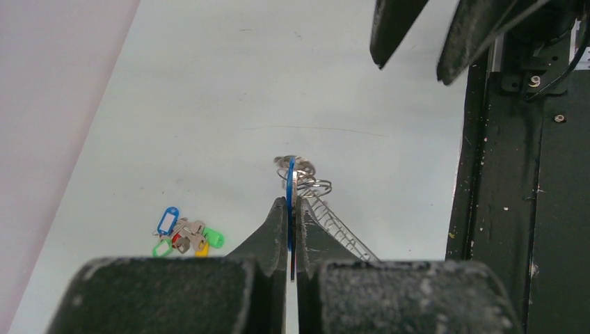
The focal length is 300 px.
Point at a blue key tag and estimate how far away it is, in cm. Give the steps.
Pixel: (168, 219)
Opposite edges: (161, 234), (175, 207)
Span in the image = √((175 - 161)² + (234 - 207)²) = 30 px
Physical span ≈ 4.8 cm
Distance from the camera = focal length · physical span / span in the image = 300 · 4.8 / 30 = 48.0 cm
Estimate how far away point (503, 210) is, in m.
0.358
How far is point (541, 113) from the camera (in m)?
0.371
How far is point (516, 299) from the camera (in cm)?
33.0
